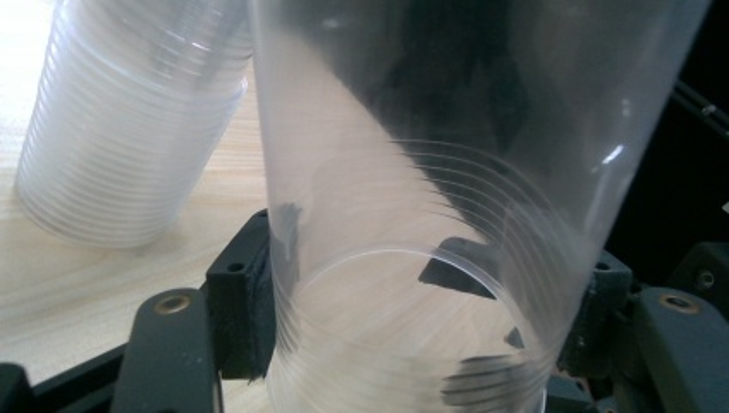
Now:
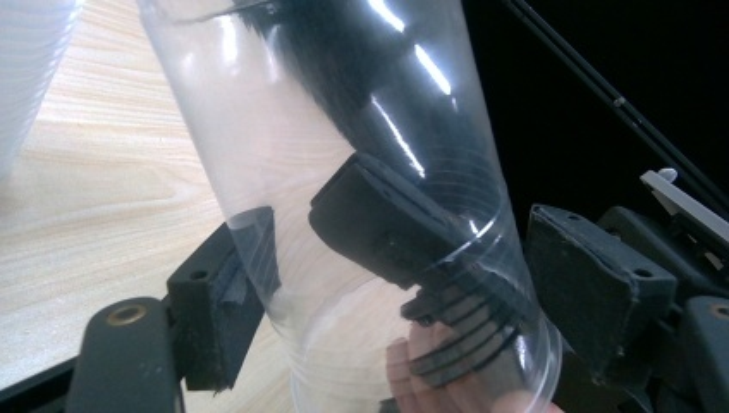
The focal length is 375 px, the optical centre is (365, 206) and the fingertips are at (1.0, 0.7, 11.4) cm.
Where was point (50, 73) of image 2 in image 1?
[213, 146]
